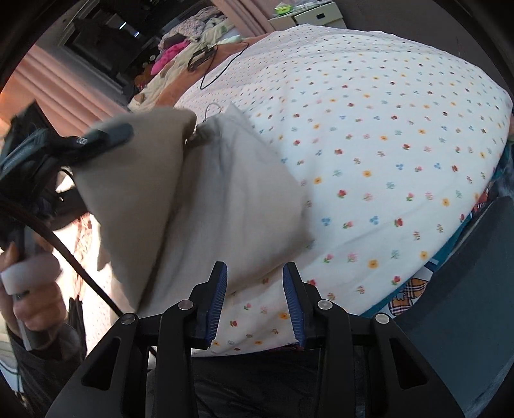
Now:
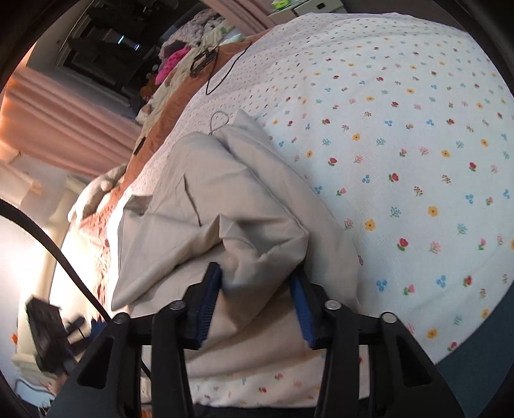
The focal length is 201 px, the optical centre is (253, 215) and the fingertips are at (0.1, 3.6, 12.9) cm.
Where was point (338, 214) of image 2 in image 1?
[296, 177]
